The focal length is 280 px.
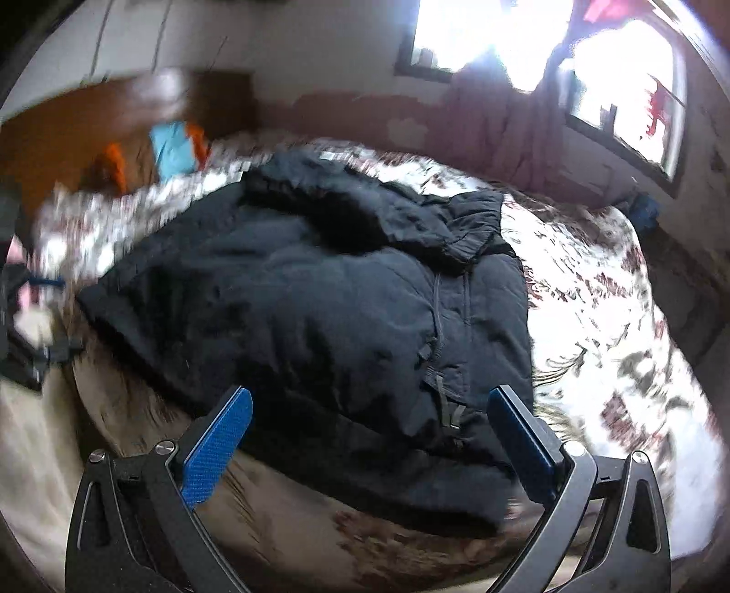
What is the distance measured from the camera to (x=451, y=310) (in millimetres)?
257

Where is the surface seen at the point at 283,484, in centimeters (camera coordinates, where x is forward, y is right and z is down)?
(17.7, -6.3, 13.0)

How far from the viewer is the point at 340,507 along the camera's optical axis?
0.547 feet

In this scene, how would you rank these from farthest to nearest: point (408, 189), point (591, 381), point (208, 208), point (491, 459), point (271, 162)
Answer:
point (408, 189) → point (271, 162) → point (208, 208) → point (591, 381) → point (491, 459)

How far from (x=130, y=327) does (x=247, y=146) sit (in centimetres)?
135.4

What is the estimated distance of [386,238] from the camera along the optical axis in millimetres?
341

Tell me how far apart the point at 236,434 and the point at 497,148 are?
1452 mm

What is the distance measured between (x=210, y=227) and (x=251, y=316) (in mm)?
219

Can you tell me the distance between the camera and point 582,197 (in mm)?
1057

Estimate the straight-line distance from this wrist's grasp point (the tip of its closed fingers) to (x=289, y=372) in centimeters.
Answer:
6.9

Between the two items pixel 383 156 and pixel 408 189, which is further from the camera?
pixel 383 156

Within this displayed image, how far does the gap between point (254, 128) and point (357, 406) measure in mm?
1877

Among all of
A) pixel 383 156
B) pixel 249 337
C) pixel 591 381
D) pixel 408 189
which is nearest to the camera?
pixel 249 337

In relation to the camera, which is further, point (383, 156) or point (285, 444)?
point (383, 156)

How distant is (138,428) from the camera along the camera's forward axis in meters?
0.172

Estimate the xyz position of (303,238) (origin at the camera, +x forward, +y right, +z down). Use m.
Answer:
(0.347, -0.081, -0.091)

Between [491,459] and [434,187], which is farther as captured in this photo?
[434,187]

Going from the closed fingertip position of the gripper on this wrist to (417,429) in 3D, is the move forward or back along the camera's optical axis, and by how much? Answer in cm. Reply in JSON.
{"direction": "forward", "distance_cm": 3.5}

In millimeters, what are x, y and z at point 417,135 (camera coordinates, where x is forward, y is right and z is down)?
(1240, 261, -895)

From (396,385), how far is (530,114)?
1435 millimetres

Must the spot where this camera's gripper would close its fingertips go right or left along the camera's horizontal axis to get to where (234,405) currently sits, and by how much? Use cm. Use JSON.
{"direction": "left", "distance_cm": 5.1}

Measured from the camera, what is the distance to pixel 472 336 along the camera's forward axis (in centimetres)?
23.7

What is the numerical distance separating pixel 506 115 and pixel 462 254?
3.975 feet

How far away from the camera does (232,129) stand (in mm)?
1249

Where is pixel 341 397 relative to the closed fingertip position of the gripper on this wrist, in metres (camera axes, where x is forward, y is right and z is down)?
(0.042, -0.017, 0.018)

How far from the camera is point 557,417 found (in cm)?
19.7

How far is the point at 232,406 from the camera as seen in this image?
3.63 inches
